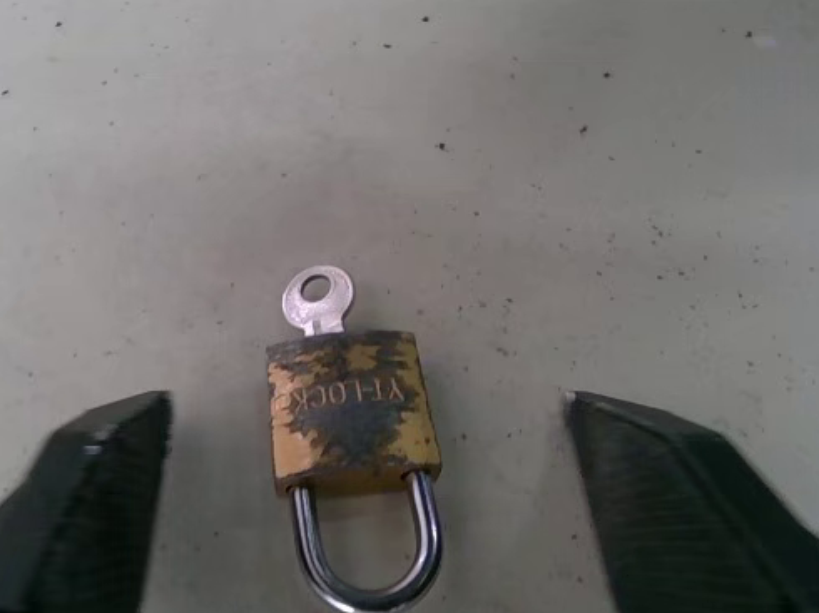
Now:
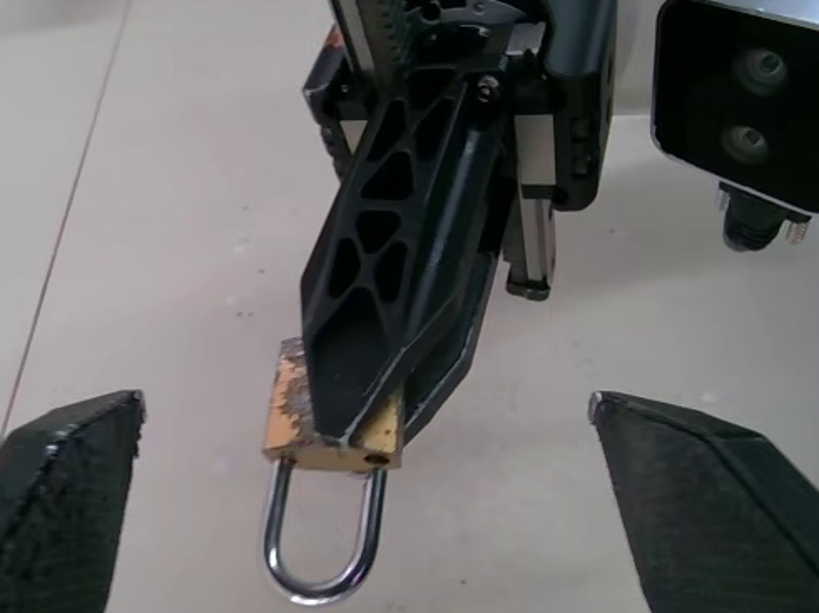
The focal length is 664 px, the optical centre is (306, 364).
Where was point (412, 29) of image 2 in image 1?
moved
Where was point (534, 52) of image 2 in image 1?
moved
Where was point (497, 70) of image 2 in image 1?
moved
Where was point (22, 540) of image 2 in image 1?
on the gripper
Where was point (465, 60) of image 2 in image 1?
moved
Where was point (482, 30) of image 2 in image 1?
out of view
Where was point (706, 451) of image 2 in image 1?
on the gripper
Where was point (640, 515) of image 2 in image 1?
on the gripper
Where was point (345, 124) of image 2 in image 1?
moved
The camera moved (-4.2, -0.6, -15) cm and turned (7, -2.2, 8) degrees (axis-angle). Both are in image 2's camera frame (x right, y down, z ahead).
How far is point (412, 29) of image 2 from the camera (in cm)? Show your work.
Same point in image 1: it moved, so can't triangulate
Estimated depth ≈ 12.8 cm
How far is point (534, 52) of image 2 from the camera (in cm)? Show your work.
Same point in image 1: it moved, so can't triangulate
Estimated depth ≈ 11.8 cm
